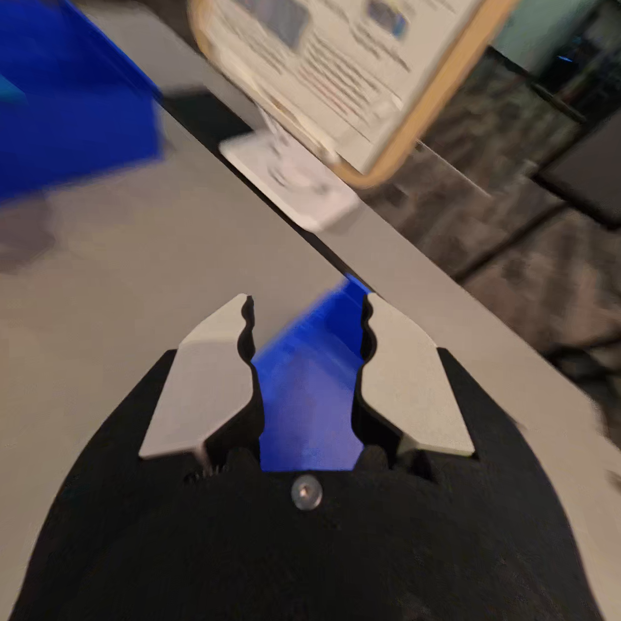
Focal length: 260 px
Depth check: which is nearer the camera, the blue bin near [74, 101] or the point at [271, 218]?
The blue bin near [74, 101] is nearer.
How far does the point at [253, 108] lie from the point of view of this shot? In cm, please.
55.2 centimetres from the camera.
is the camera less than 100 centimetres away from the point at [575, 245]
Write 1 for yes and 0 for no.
0
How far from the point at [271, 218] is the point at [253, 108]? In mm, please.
approx 307 millimetres
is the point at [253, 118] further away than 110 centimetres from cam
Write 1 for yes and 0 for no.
0
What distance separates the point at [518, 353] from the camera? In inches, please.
18.1 inches from the camera.
